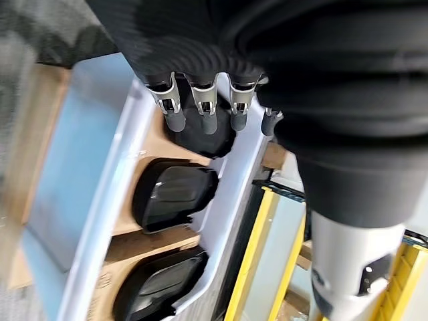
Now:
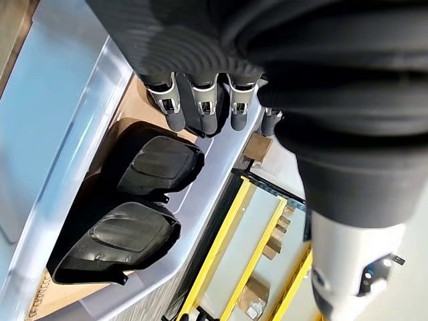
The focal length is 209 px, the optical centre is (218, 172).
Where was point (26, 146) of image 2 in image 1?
[69, 190]
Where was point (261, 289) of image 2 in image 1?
[300, 303]
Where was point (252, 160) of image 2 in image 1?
[271, 169]
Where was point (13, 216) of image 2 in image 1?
[64, 249]
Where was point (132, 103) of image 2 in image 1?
[149, 142]
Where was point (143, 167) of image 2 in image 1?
[164, 196]
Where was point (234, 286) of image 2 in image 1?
[272, 301]
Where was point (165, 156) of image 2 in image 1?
[183, 181]
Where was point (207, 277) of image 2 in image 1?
[243, 294]
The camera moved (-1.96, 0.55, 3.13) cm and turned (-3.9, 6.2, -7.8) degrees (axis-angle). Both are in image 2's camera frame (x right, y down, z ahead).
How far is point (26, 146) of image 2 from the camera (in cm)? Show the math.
Match in image 1: (69, 190)
Lens distortion: small
With the camera's turn undone = (69, 190) rotated by (3.9, -6.2, 7.8) degrees = (32, 153)
Disparity in y = 153 - 146 = 7 px, too small to triangulate
Depth by eye ≈ 26.2 cm
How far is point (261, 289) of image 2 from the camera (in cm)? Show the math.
Match in image 1: (300, 303)
Lens distortion: small
With the camera's turn undone = (300, 303) rotated by (3.9, -6.2, 7.8) degrees = (256, 288)
Disparity in x = 256 - 261 = -5 px, too small to triangulate
Depth by eye ≈ 128.3 cm
